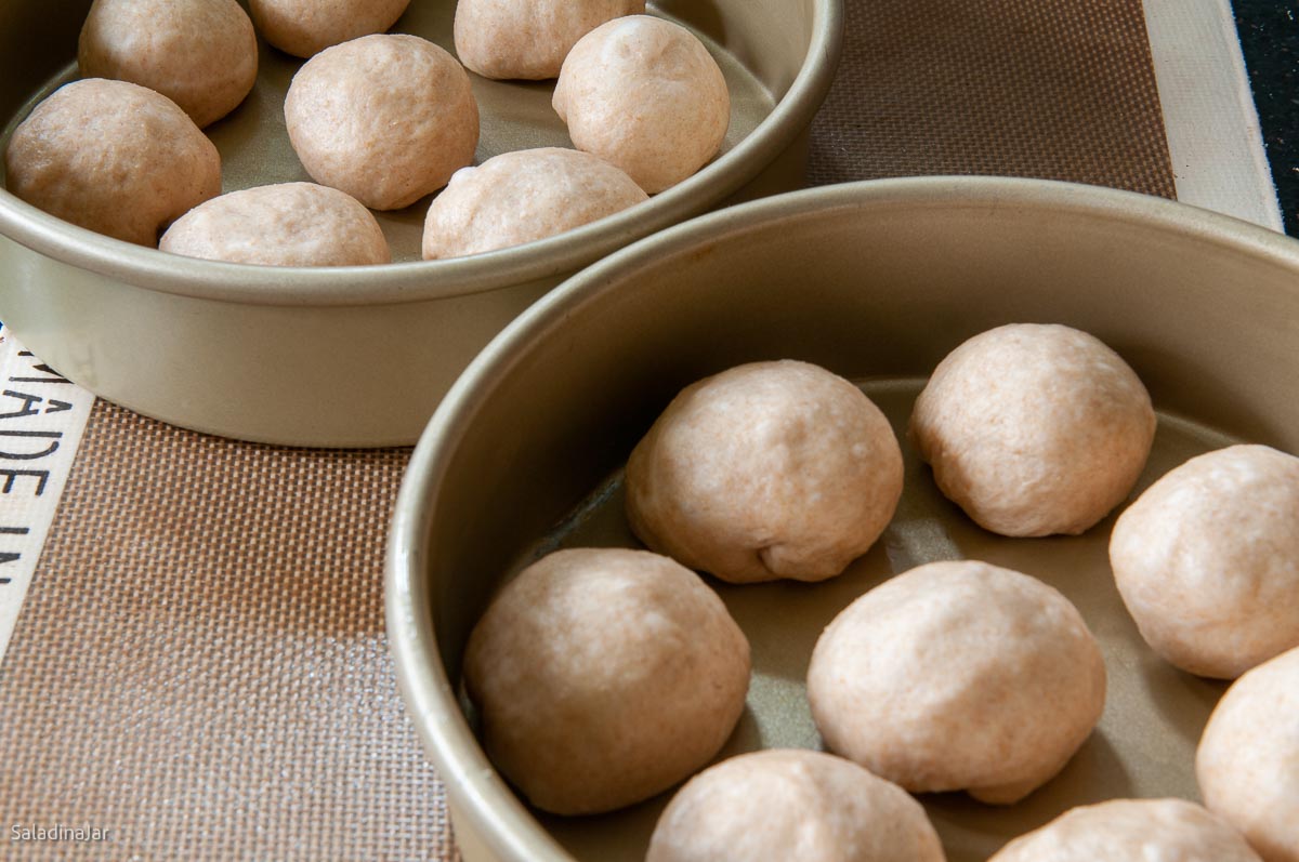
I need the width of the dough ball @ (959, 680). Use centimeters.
5.4
